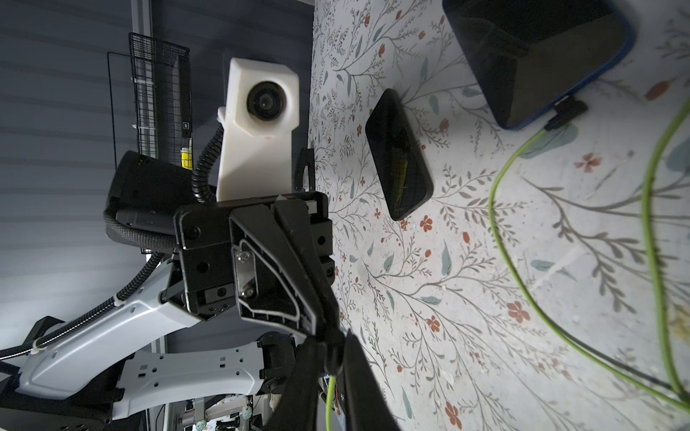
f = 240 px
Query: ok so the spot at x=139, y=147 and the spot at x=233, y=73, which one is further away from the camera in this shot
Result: The spot at x=139, y=147
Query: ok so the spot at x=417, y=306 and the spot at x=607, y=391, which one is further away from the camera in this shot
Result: The spot at x=417, y=306
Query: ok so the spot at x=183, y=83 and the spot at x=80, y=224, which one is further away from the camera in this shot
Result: The spot at x=80, y=224
